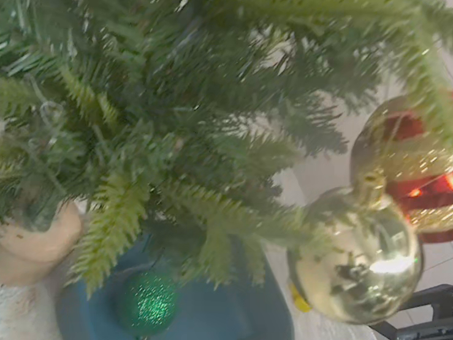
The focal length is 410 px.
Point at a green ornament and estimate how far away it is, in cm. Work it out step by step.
Location: (145, 306)
Endpoints: (116, 303), (176, 303)
Span in the image = 176 − 116 = 60 px
Real span ≈ 5.3 cm
Depth = focal length × real span ÷ span in the image = 410 × 5.3 ÷ 60 = 36.2 cm
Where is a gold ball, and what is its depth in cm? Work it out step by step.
Location: (358, 270)
Endpoints: (311, 204), (397, 309)
Span in the image = √((397 − 311)² + (309 − 204)²) = 136 px
Real span ≈ 5.3 cm
Depth = focal length × real span ÷ span in the image = 410 × 5.3 ÷ 136 = 16.0 cm
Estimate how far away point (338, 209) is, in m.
0.165
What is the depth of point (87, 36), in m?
0.214
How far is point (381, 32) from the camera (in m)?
0.149
